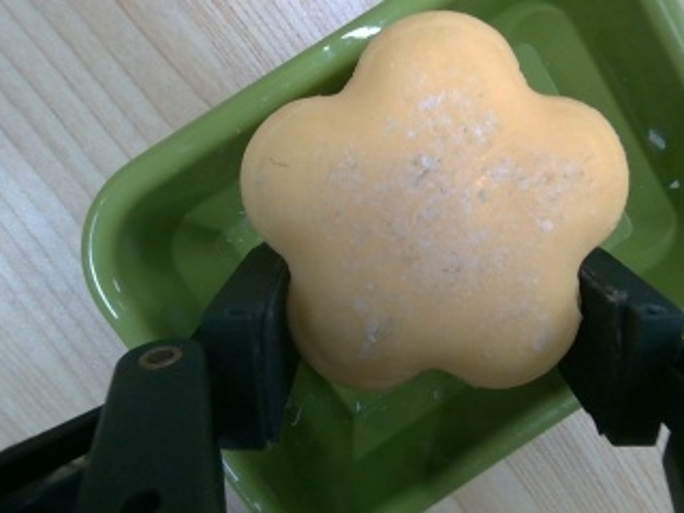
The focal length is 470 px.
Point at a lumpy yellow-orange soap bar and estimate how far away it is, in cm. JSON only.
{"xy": [432, 182], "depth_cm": 6.8}
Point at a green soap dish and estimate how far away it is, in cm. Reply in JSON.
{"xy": [377, 452], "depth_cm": 11.2}
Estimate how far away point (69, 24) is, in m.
0.11
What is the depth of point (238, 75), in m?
0.12
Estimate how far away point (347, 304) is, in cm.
7.4
